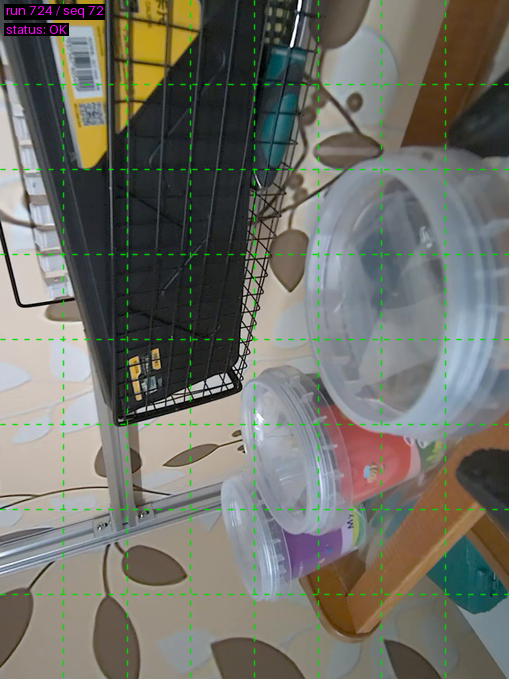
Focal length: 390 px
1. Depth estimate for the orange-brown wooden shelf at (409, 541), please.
Close to 8.1 in.
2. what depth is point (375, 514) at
It's roughly 9.2 in from the lens.
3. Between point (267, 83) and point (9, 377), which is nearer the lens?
Point (267, 83), it seems.
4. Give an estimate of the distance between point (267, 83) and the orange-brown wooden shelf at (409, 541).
roughly 9.1 in
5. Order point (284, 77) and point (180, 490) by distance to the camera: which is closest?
Pretty sure it's point (284, 77).
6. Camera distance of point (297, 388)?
I'd estimate 6.4 in.
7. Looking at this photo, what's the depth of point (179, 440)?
Approximately 23.3 in.
